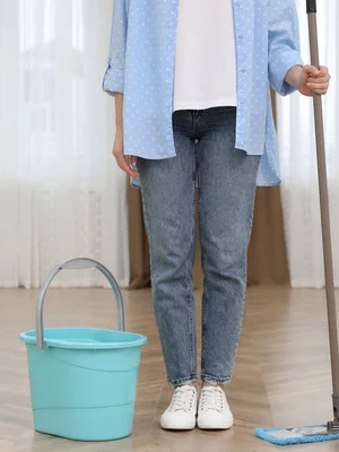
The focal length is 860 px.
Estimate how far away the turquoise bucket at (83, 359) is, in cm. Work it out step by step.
Opposite edges: (83, 257), (83, 440)
Actual size ≈ 38.1 cm
Size in the image = 440 - 257 = 183 px
Depth = focal length * actual size / size in the image = 860 * 38.1 / 183 = 179.0 cm
